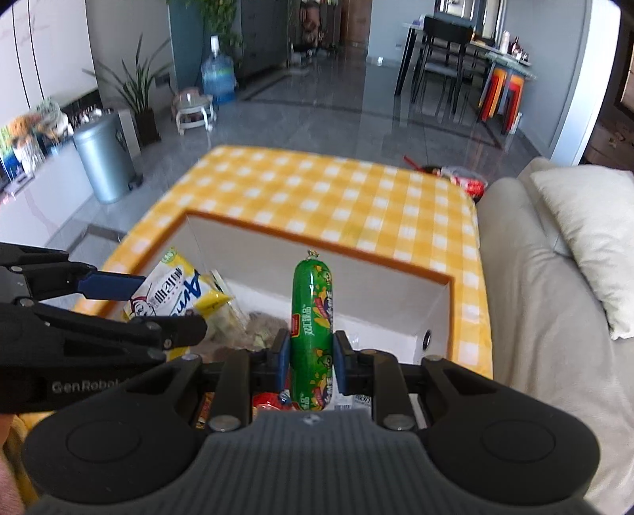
Out of the spot at pixel <443, 56> and the spot at pixel <269, 293>, closest to the camera is the spot at pixel <269, 293>.
The depth of the spot at pixel <439, 63> minus the depth of the spot at pixel <130, 187> comes out to 91.1 centimeters.
The spot at pixel <418, 52> is at a depth of 237.2 centimeters.
From where the picture was taken, the spot at pixel <360, 300> is about 31.4 centimeters away.
The scene depth at the spot at pixel <372, 167> is 58.0 centimeters.
The estimated distance from the spot at pixel <269, 293> to the spot at pixel <439, 63> is 287.8 centimeters.
